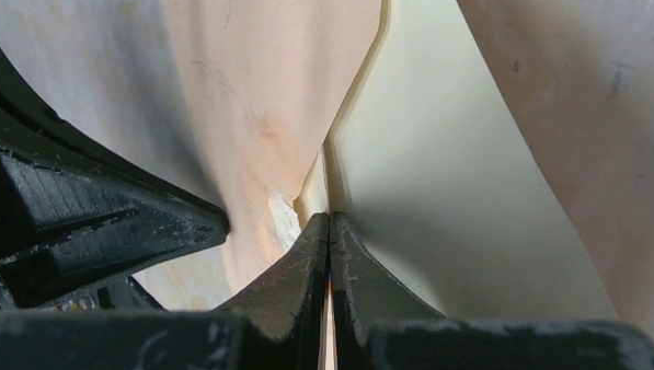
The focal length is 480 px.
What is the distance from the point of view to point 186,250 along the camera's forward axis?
196 millimetres

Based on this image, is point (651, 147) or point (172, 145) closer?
point (651, 147)

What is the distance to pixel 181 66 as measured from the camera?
0.187m

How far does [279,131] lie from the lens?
0.156 metres

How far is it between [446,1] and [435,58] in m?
0.013

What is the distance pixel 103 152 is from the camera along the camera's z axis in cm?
18.8

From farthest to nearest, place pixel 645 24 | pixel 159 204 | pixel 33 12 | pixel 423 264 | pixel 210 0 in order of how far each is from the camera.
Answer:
pixel 33 12 > pixel 159 204 > pixel 210 0 > pixel 423 264 > pixel 645 24

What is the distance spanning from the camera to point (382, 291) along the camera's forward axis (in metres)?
0.087

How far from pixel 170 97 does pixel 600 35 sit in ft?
0.551

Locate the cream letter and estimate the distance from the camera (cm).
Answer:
(449, 166), 11.2 cm

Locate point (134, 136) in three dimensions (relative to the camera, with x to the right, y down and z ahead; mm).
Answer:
(-97, -25, 242)

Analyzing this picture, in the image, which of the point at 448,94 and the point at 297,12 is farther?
the point at 297,12

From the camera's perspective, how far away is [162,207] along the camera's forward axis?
18.5 centimetres

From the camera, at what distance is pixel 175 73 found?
19.2 centimetres

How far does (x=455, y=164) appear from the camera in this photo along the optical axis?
0.111m

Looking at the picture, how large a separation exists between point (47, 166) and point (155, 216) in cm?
4.1

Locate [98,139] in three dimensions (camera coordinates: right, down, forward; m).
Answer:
(-0.134, -0.027, 0.279)

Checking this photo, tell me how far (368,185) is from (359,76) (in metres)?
0.031
